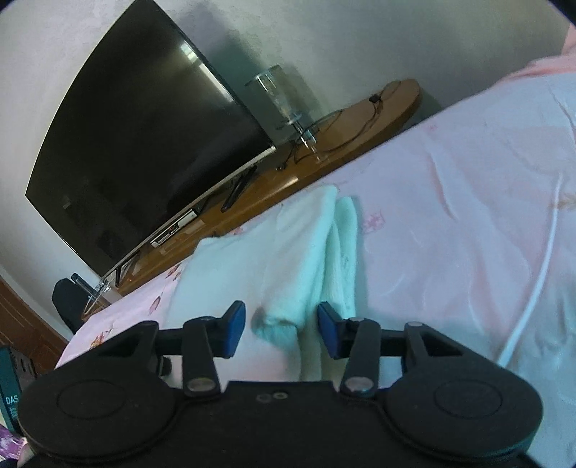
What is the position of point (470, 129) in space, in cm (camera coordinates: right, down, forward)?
(20.7, -13.0, 22.4)

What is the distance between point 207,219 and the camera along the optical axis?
2.829ft

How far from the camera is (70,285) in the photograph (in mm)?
1762

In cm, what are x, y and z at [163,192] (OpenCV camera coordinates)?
(-42.2, -19.2, 87.0)

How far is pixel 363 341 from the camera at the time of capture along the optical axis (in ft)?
0.264

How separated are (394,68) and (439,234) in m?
0.884

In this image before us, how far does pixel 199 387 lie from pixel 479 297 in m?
0.146

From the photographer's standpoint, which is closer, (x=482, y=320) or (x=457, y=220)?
(x=482, y=320)

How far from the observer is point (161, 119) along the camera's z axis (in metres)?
0.704

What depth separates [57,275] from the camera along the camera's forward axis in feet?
5.782

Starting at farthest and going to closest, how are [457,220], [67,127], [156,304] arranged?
[67,127] → [156,304] → [457,220]

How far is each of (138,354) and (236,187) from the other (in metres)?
0.786

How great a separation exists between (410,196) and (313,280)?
129 mm

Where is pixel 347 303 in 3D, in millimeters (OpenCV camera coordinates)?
(39, 35, 162)

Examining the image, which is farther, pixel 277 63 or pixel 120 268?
pixel 120 268

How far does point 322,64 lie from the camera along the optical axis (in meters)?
0.772

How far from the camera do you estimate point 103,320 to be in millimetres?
530

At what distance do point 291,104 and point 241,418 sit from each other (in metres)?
0.892

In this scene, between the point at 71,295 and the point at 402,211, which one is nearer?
the point at 402,211

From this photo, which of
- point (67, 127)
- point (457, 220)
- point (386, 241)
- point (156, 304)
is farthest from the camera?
point (67, 127)

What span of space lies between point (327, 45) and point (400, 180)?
31.15 inches

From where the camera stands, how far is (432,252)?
0.540ft

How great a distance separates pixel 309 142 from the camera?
79.7cm
